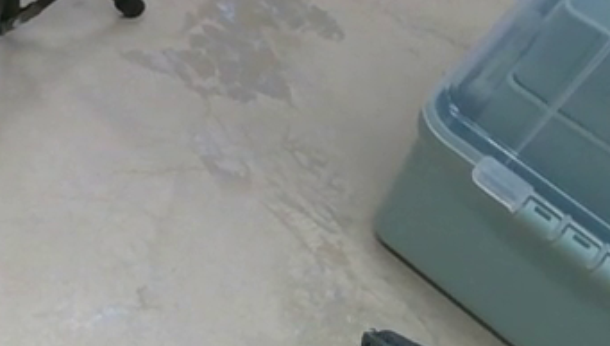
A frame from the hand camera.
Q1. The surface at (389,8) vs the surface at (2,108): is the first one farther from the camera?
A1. Yes.

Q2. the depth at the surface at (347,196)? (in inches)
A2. 19.6 inches.

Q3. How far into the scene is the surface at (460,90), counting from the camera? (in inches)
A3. 15.8 inches.

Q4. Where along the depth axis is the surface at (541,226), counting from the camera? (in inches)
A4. 14.7 inches.

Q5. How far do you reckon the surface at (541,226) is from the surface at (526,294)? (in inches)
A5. 2.6 inches.

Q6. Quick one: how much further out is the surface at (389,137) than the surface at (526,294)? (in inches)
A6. 4.5 inches.

